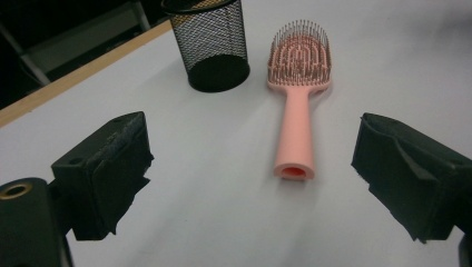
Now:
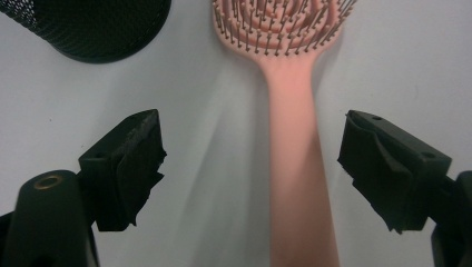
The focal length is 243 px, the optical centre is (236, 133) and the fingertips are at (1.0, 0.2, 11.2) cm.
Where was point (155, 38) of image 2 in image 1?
[236, 87]
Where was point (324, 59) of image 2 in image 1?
[320, 98]
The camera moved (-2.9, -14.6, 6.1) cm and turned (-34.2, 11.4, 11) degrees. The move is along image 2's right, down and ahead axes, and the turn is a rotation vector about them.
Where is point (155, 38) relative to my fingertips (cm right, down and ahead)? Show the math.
Match in image 1: (236, 87)
Lens distortion: small
Corrected for the turn = (236, 87) rotated by (34.2, -11.4, -11) degrees = (145, -106)
Parallax in y = -106 - 38 = -144 px
Pixels from centre = -106 - 133 = -239 px
Depth = (focal length * move down - pixels from centre * move ahead) / parallax = (243 * (-14.6) - (-239) * 6.1) / (-144) = (-3547.8 - (-1457.9)) / (-144) = -2089.9 / (-144) = 14.5 cm
Right of the camera = (x - centre x) * depth / focal length = (155 - 236) * 14.5 / 243 = -4.8 cm
Down from the camera = (y - centre y) * depth / focal length = (38 - 133) * 14.5 / 243 = -5.7 cm
Offset = (right, down, depth) - fingertips = (-4.8, -5.7, 14.5) - (1.0, 0.2, 11.2) = (-5.8, -5.9, 3.3) cm
Is that point where the fingertips would close? no
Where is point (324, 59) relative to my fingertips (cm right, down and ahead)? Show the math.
Match in image 1: (320, 98)
Lens distortion: small
Corrected for the turn = (320, 98) rotated by (34.2, -11.4, -11) degrees = (260, -98)
Parallax in y = -98 - 59 = -157 px
Pixels from centre = -98 - 133 = -231 px
Depth = (focal length * move down - pixels from centre * move ahead) / parallax = (243 * (-14.6) - (-231) * 6.1) / (-157) = (-3547.8 - (-1409.1)) / (-157) = -2138.7 / (-157) = 13.6 cm
Right of the camera = (x - centre x) * depth / focal length = (324 - 236) * 13.6 / 243 = 4.9 cm
Down from the camera = (y - centre y) * depth / focal length = (59 - 133) * 13.6 / 243 = -4.1 cm
Offset = (right, down, depth) - fingertips = (4.9, -4.1, 13.6) - (1.0, 0.2, 11.2) = (3.9, -4.3, 2.4) cm
Is that point where the fingertips would close? no
